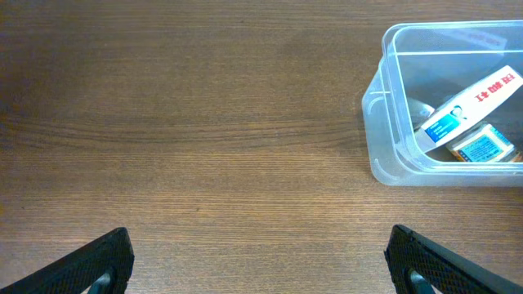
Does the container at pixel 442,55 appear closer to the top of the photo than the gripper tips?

Yes.

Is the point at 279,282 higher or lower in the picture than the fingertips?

The point at 279,282 is lower in the picture.

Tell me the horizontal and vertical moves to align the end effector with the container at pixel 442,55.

Approximately 177 mm to the right and 40 mm up.

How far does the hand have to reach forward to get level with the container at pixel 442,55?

I'd say 201 mm.

